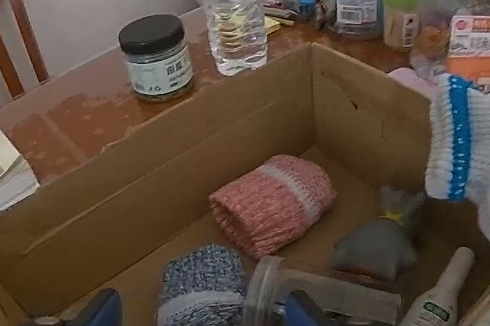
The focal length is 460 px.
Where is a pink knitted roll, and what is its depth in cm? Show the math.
Pixel: (267, 207)
Edges: (225, 233), (326, 173)
Size in pixels = √((326 - 225)² + (233 - 173)²) = 117 px
Actual size ≈ 8.9 cm
Depth = focal length × actual size / size in pixels = 460 × 8.9 / 117 = 35.0 cm
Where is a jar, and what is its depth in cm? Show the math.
Pixel: (152, 43)
Edges: (126, 67), (188, 49)
Size in pixels = √((188 - 126)² + (67 - 49)²) = 65 px
Actual size ≈ 6.8 cm
Depth = focal length × actual size / size in pixels = 460 × 6.8 / 65 = 48.1 cm
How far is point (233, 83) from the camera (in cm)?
32.1
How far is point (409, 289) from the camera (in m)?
0.291
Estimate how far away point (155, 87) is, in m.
0.491
